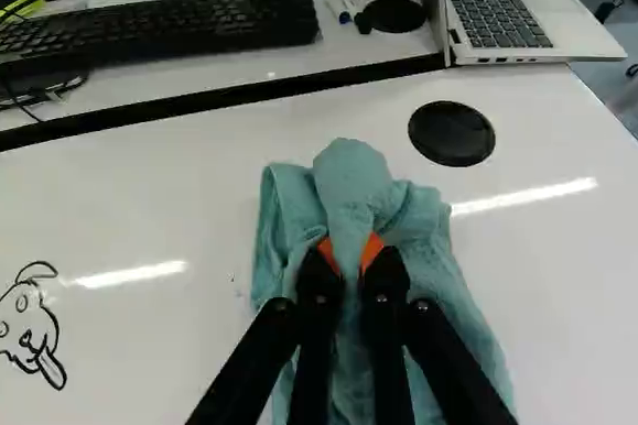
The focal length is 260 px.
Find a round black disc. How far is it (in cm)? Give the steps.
Location: (452, 134)
Endpoints: (408, 133), (494, 133)
Size in the image = 494 - 408 = 86 px
Actual size ≈ 9.1 cm
Depth = focal length · actual size / size in the image = 260 · 9.1 / 86 = 27.5 cm
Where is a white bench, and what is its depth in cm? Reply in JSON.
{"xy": [153, 196], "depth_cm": 24.4}
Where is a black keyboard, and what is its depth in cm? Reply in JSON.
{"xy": [153, 33], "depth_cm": 30.9}
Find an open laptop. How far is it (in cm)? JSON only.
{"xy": [499, 2], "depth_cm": 36.8}
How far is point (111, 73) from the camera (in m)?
0.32
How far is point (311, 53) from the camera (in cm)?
33.6
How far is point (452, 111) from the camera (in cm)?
29.2
